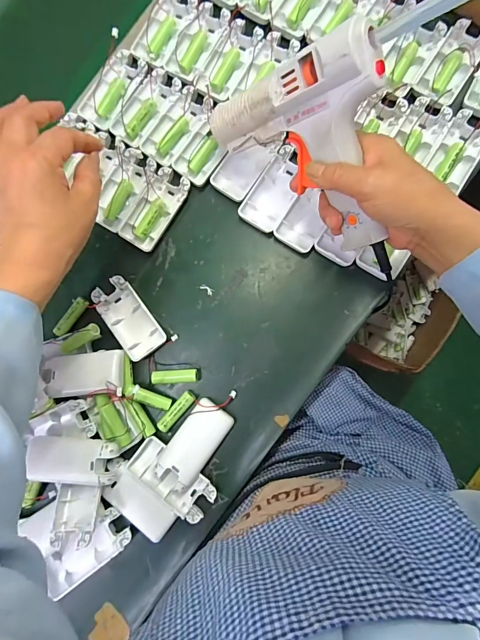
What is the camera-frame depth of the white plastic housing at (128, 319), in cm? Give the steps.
Opposite edges: (97, 287), (147, 357)
Physical size parallel to the image plane: about 9.7 cm
Apparent size = sqrt((147 - 97)^2 + (357 - 287)^2) = 86 px
Focal length: about 350 px
Distance from the camera = focal length * physical size / apparent size = 350 * 9.7 / 86 = 39.5 cm
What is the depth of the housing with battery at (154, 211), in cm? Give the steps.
Opposite edges: (171, 169), (134, 245)
Physical size parallel to the image plane: about 9.7 cm
Apparent size = sqrt((171 - 134)^2 + (245 - 169)^2) = 85 px
Distance from the camera = focal length * physical size / apparent size = 350 * 9.7 / 85 = 39.9 cm
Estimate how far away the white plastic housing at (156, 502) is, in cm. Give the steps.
Opposite edges: (117, 459), (192, 524)
Physical size parallel to the image plane: about 10.7 cm
Apparent size = sqrt((192 - 117)^2 + (524 - 459)^2) = 99 px
Distance from the camera = focal length * physical size / apparent size = 350 * 10.7 / 99 = 37.8 cm
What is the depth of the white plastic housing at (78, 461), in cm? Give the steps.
Opposite edges: (27, 448), (119, 455)
Physical size parallel to the image plane: about 9.5 cm
Apparent size = sqrt((119 - 27)^2 + (455 - 448)^2) = 92 px
Distance from the camera = focal length * physical size / apparent size = 350 * 9.5 / 92 = 36.1 cm
